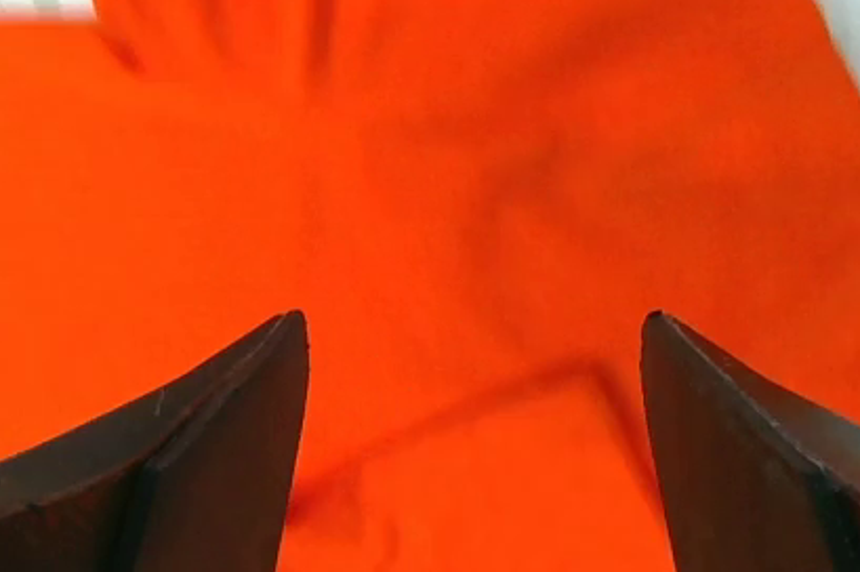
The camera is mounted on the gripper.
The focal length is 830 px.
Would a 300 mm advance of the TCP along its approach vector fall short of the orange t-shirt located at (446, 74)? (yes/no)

No

